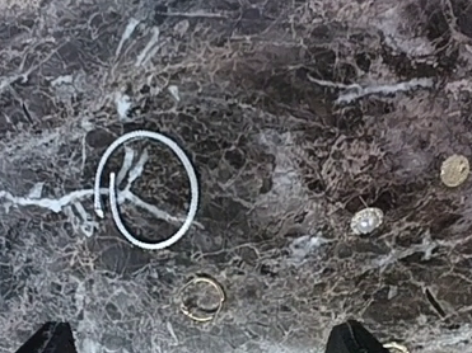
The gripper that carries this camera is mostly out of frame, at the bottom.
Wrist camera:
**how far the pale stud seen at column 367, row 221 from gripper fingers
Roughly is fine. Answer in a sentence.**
It measures 118 mm.

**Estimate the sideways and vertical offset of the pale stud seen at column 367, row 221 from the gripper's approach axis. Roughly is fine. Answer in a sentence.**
It's 75 mm to the right and 31 mm down in the gripper's frame.

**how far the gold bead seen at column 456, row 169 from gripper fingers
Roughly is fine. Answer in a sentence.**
It measures 145 mm.

